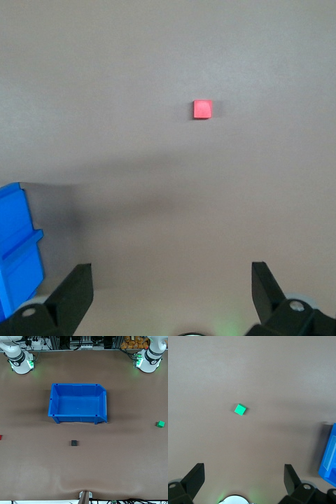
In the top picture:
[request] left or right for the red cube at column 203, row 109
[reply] My answer: right.
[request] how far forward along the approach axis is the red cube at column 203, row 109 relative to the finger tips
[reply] 39.5 cm or so.
